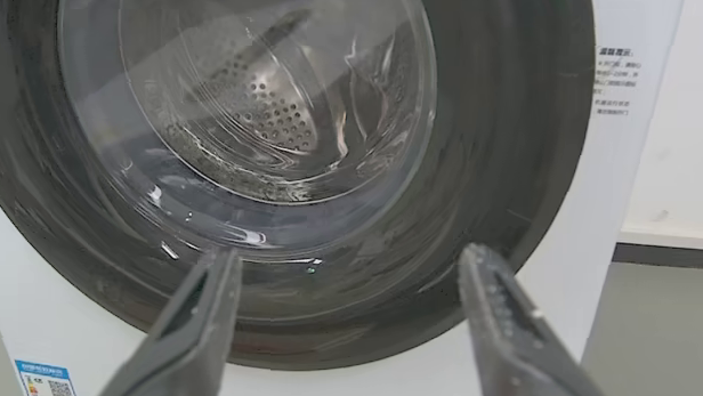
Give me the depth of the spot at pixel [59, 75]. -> around 45.5 cm
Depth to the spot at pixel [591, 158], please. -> around 42.4 cm
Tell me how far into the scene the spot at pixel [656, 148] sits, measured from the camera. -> around 99.5 cm
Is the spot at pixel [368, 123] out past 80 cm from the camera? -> no
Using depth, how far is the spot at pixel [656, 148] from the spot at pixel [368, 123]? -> around 74.3 cm
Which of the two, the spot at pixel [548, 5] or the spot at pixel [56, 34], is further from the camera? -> the spot at pixel [56, 34]
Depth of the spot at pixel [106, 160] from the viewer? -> around 48.6 cm
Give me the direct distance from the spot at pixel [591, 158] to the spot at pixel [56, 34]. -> around 42.4 cm
